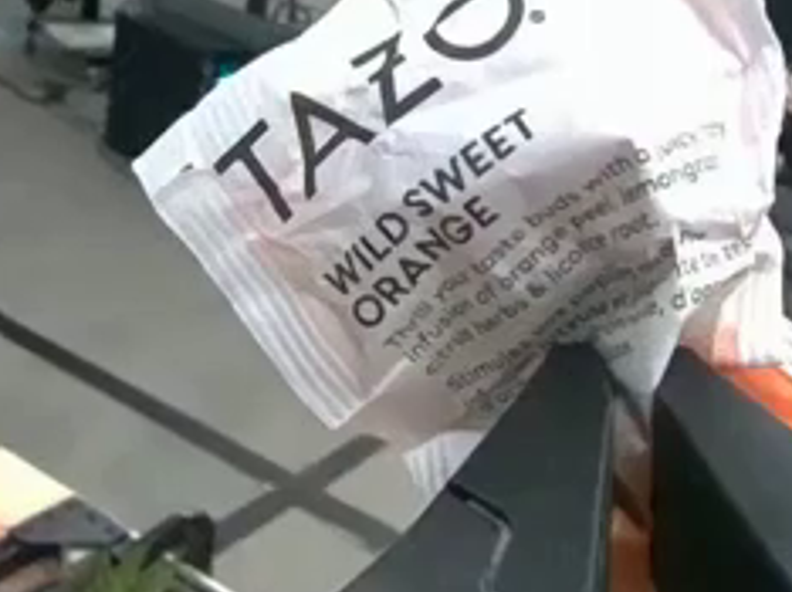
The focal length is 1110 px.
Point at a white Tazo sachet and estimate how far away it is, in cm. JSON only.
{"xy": [458, 191], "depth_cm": 10.3}
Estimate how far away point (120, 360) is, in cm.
259.1
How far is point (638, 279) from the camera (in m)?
0.102
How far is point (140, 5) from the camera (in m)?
3.631
